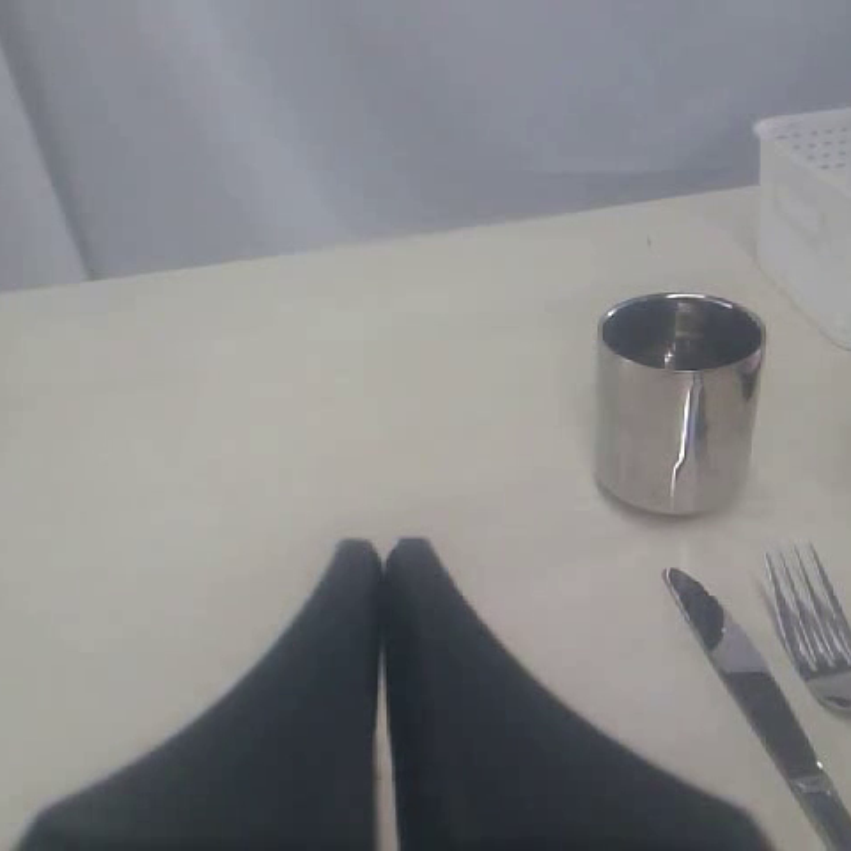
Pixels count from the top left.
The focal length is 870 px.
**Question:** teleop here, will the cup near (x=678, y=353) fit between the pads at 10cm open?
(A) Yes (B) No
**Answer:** A

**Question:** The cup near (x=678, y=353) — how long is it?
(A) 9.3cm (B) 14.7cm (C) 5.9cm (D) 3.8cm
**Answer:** A

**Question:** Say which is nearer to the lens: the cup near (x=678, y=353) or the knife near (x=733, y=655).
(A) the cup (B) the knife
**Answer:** B

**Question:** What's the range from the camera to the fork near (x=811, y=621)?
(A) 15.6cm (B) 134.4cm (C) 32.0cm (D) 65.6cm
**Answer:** C

